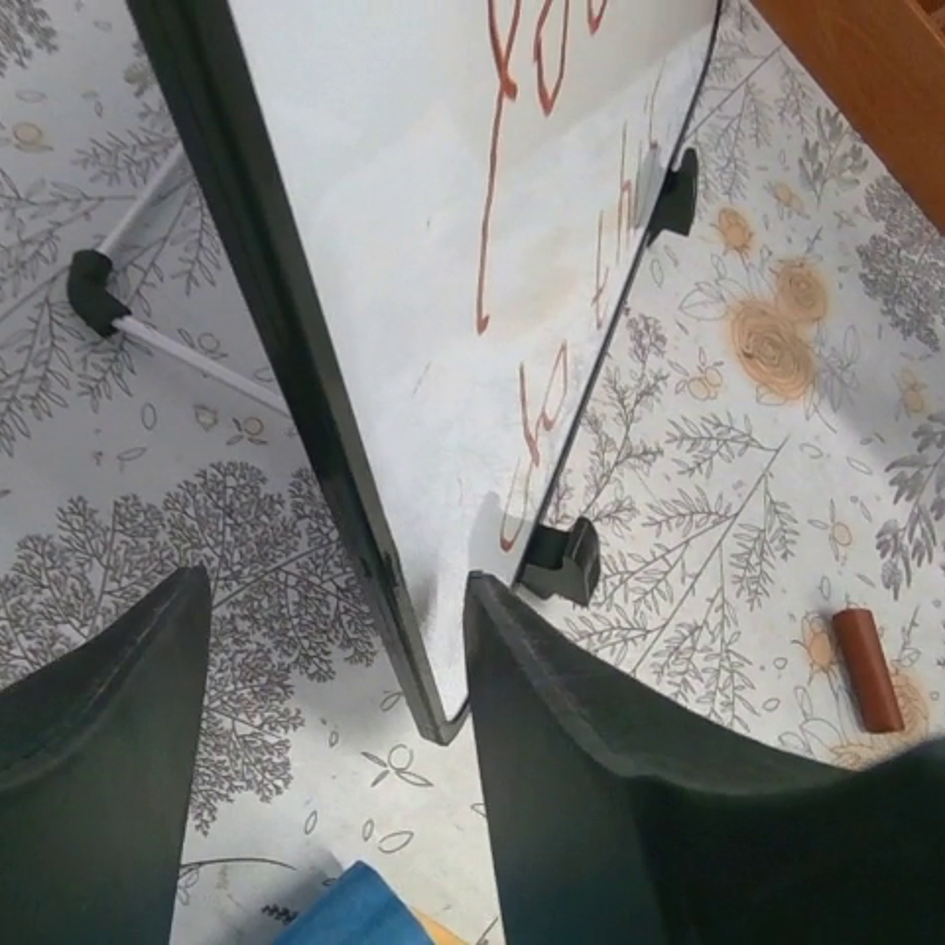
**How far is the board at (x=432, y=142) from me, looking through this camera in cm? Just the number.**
10.3

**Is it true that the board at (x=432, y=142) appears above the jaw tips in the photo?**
Yep

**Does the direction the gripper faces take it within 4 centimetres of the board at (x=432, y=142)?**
Nope

